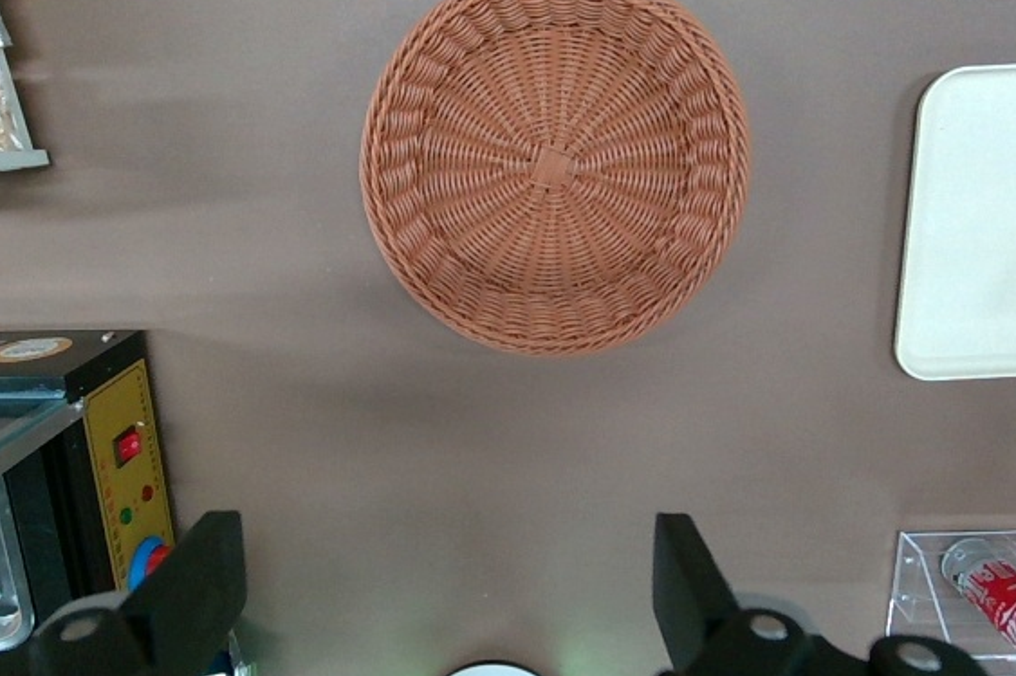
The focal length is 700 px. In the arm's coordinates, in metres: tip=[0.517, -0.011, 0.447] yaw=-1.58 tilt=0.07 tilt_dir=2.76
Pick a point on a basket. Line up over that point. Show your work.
Basket: pixel (556, 154)
Spot straight below the gripper: (502, 243)
Offset right in the picture ≈ 0.045 m
Offset up in the picture ≈ 0.073 m
Picture right, in the arm's axes = (cos(yaw), sin(yaw)) = (cos(-1.58), sin(-1.58)) = (-0.009, -1.000)
Picture up, in the arm's axes = (-sin(yaw), cos(yaw)) = (1.000, -0.009)
Move = offset right · picture right + offset up · picture up = 0.045 · (-0.009, -1.000) + 0.073 · (1.000, -0.009) = (0.073, -0.046) m
Goal = tip + move = (0.517, -0.011) + (0.073, -0.046) = (0.590, -0.057) m
Distance to move = √(0.073² + (-0.046)²) = 0.086 m
Already lined up (within 0.02 m)? 0.086 ≥ 0.02, so no
